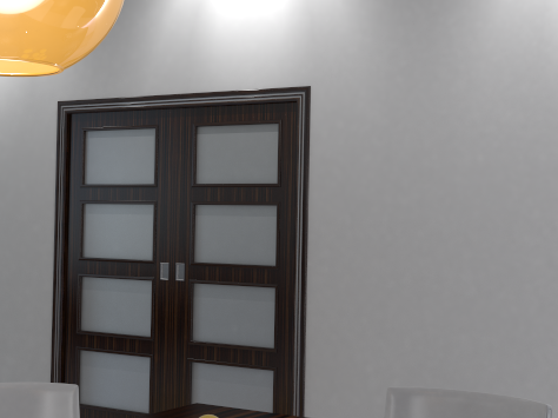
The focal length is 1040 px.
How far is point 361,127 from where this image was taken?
17.9ft

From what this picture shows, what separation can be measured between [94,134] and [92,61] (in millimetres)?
448

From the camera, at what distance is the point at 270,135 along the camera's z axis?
5771 mm

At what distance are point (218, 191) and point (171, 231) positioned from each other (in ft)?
1.29

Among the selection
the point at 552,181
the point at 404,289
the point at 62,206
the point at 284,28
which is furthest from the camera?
the point at 62,206

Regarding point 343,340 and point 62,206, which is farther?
point 62,206

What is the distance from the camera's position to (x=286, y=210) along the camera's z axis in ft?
18.7

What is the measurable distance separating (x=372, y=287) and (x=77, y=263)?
1970 millimetres

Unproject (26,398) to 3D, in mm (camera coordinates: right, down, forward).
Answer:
(-772, 581, 3150)

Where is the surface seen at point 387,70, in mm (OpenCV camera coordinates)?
(554, -713, 5409)

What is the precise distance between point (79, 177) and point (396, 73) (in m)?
2.14

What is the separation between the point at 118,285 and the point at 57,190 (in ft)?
2.41

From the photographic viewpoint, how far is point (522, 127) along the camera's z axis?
5080mm

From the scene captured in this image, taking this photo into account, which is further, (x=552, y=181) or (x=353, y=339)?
(x=353, y=339)

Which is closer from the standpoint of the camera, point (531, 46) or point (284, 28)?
point (531, 46)

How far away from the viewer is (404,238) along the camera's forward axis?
17.5 feet

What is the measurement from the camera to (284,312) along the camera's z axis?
18.6 ft

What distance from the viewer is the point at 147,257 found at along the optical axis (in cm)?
614

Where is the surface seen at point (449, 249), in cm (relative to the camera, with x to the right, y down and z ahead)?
(83, 20, 524)

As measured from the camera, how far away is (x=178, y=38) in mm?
6036

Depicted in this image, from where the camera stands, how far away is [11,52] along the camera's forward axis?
1433 millimetres

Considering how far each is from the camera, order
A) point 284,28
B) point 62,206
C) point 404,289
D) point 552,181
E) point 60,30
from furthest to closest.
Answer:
1. point 62,206
2. point 284,28
3. point 404,289
4. point 552,181
5. point 60,30

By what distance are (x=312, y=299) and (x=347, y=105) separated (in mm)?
1043
